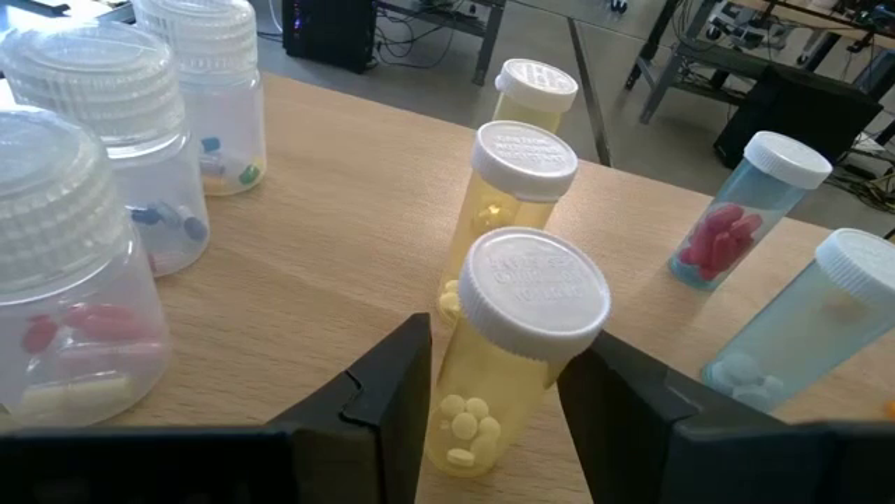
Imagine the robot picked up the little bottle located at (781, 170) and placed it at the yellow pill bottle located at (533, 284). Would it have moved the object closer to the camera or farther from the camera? closer
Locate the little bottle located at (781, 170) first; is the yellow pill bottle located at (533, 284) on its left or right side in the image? left
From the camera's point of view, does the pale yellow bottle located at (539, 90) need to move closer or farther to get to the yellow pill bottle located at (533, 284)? closer
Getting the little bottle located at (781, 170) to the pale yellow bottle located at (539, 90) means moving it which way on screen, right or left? left
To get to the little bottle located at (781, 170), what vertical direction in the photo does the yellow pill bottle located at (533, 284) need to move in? up
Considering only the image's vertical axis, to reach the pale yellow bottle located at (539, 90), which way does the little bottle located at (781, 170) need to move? up
